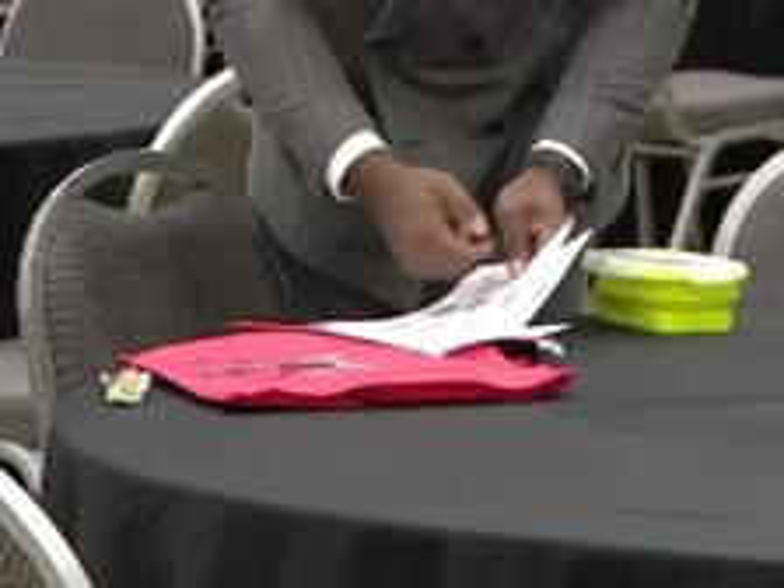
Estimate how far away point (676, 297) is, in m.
3.867
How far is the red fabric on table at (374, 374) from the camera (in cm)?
349.0
